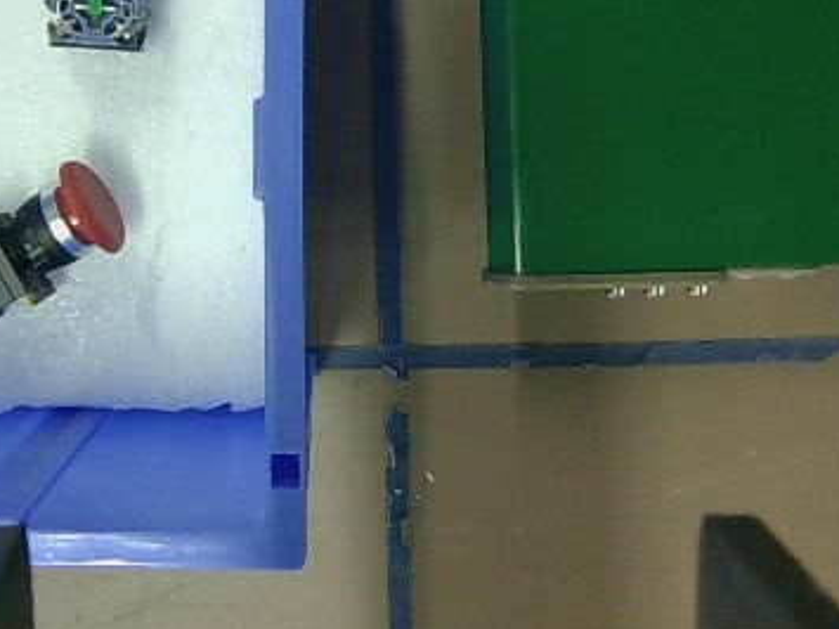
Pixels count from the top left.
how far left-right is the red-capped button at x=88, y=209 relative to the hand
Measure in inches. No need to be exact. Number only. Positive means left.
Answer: 3
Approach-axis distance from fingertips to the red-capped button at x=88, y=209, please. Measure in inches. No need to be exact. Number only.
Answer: 10
